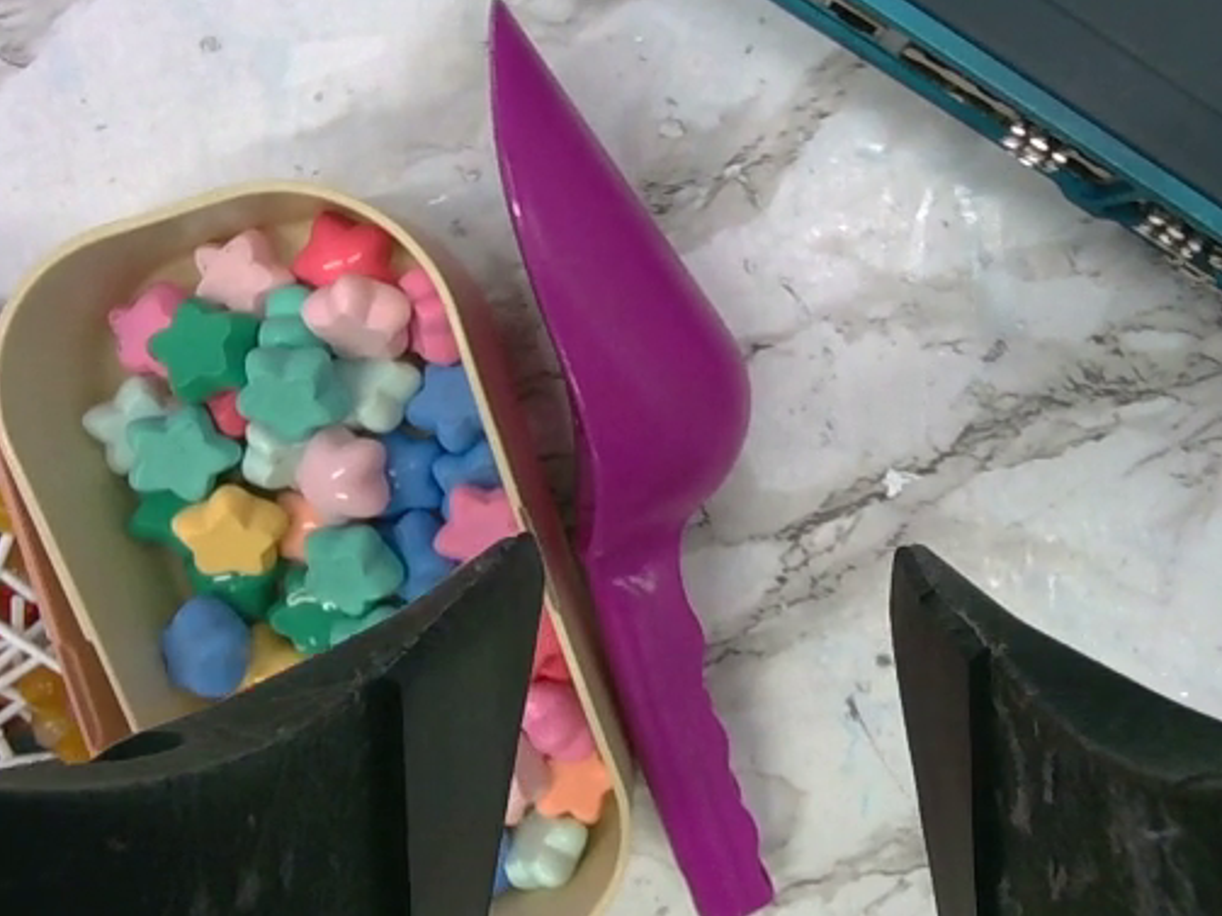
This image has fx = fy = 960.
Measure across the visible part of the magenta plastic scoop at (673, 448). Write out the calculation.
True span ≈ 3.8 cm
Opposite edges: (579, 469), (743, 434)
Apparent span = sqrt((743 - 579)^2 + (469 - 434)^2) = 168 px
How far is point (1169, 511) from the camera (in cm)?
26.5
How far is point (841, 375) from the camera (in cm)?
25.4
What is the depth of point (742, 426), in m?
0.216
